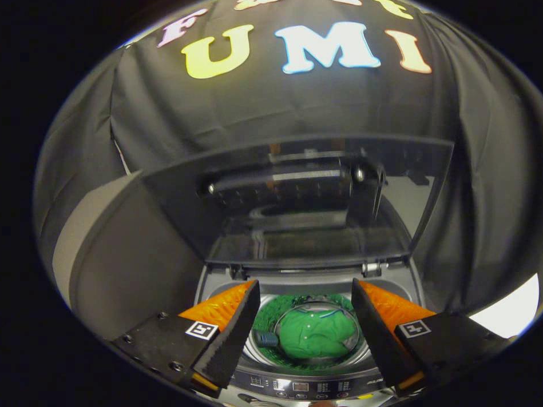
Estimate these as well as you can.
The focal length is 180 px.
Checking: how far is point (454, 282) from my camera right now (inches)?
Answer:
Approximately 17.5 inches.
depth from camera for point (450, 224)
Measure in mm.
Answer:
Around 551 millimeters.
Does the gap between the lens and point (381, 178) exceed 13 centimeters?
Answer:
Yes
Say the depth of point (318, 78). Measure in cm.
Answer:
Point (318, 78) sits about 50.3 centimeters away.
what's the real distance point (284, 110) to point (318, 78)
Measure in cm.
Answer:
About 19.6 centimeters, straight-line.
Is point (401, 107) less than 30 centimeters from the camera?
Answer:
No
